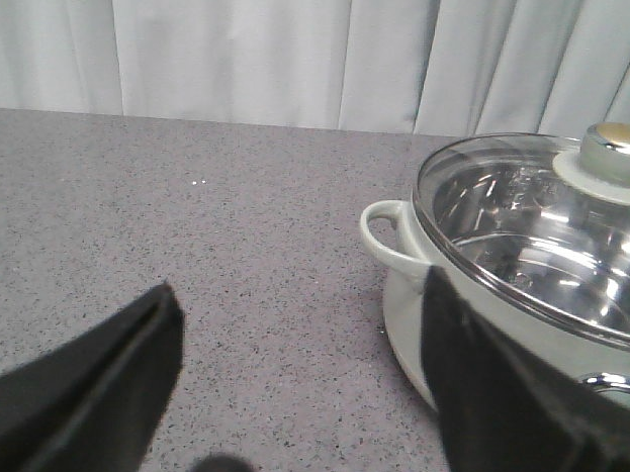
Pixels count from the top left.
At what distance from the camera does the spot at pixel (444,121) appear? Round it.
76 cm
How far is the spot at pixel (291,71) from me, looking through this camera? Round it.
71 cm
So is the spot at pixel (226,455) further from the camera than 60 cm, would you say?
Nope
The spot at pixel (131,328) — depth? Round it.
9 cm
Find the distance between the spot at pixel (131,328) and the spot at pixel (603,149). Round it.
30 cm
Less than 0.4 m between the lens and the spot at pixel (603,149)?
Yep
